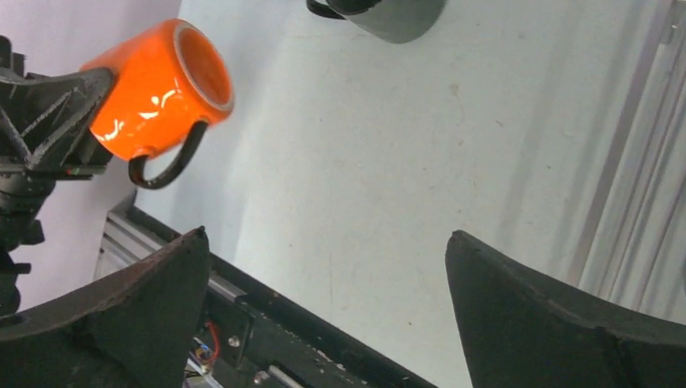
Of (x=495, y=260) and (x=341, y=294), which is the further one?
(x=341, y=294)

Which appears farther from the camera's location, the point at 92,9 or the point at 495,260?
the point at 92,9

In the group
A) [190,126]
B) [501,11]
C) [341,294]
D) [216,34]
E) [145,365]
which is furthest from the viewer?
[216,34]

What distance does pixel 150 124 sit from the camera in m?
0.300

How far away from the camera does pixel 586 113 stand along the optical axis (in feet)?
1.119

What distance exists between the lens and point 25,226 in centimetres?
35.5

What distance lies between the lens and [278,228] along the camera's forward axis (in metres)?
0.524

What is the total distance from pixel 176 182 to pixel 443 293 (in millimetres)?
446

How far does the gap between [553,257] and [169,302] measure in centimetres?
31.9

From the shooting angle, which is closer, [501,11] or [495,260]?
[495,260]

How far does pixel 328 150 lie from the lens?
48.7 centimetres

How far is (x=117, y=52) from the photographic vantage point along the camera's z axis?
0.997ft

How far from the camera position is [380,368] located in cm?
43.5

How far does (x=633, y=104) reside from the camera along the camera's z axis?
0.324 m

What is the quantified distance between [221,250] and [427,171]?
31.4 cm

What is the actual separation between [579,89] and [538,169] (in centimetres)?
7.0

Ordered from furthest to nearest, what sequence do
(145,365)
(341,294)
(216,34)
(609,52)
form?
(216,34) > (341,294) > (609,52) > (145,365)

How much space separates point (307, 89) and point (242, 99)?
115 mm

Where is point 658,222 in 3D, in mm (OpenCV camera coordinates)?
(224, 20, 311)

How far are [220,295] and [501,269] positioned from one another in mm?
515

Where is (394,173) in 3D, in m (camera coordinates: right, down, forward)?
(0.051, -0.020, 0.436)

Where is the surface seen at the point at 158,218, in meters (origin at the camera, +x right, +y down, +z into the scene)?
(-0.292, 0.038, 0.677)

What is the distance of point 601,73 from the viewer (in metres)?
0.337
